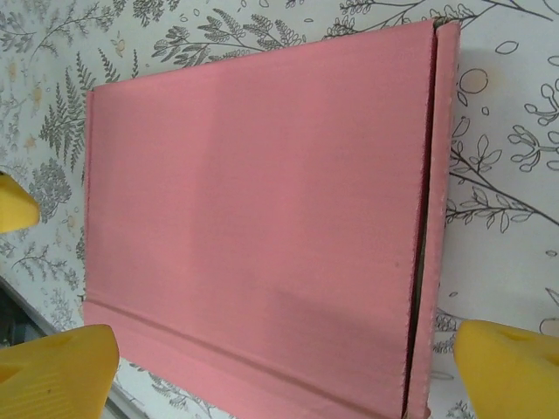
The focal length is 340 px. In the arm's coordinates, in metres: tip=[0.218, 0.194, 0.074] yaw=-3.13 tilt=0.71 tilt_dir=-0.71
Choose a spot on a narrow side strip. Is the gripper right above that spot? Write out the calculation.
Narrow side strip: pixel (441, 201)
Going straight down, the gripper lands at: (336, 308)
Gap right in the picture ≈ 0.034 m
Gap up in the picture ≈ 0.038 m
Picture right, in the arm's axes = (cos(yaw), sin(yaw)) = (cos(-3.13), sin(-3.13)) = (-1.000, -0.012)
Picture up, in the arm's axes = (-sin(yaw), cos(yaw)) = (0.012, -1.000)
Move = gap right × picture right + gap up × picture up = 0.034 × (-1.000, -0.012) + 0.038 × (0.012, -1.000) = (-0.034, -0.038) m
Target = tip + move = (0.218, 0.194) + (-0.034, -0.038) = (0.184, 0.156) m
Distance to move = √((-0.034)² + (-0.038)²) = 0.051 m
Lined up (within 0.02 m)? 0.051 ≥ 0.02, so no
